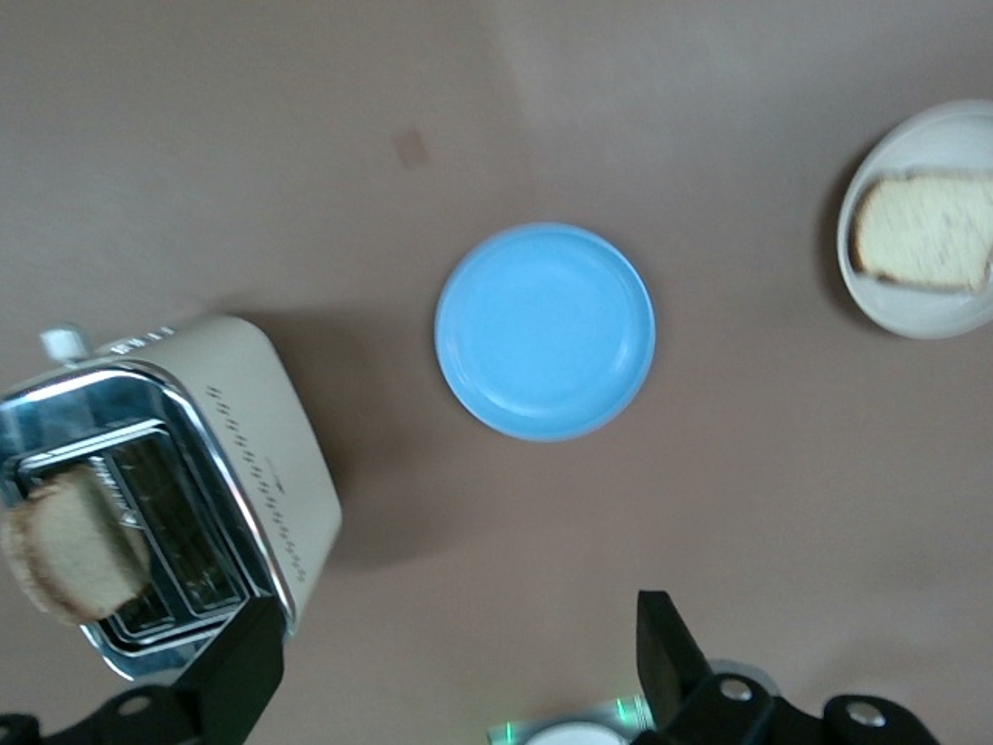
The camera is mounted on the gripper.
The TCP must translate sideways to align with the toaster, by 7.7 inches left.
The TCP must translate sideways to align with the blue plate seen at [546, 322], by 2.0 inches right.
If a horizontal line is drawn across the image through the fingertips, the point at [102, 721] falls below it.
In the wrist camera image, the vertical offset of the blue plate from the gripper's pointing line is 3.1 inches up.
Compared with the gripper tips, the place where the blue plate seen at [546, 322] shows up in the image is higher.
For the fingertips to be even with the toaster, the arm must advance 9.1 inches.
